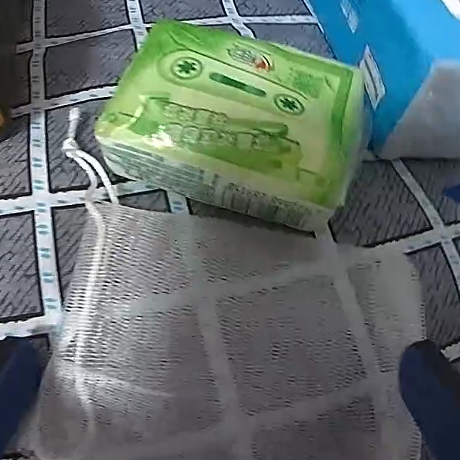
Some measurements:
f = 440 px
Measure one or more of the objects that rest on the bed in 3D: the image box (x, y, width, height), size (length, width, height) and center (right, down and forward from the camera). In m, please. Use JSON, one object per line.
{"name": "green soap package", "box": [95, 21, 269, 209], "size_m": [0.074, 0.055, 0.025], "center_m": [0.003, -0.033, 0.134]}

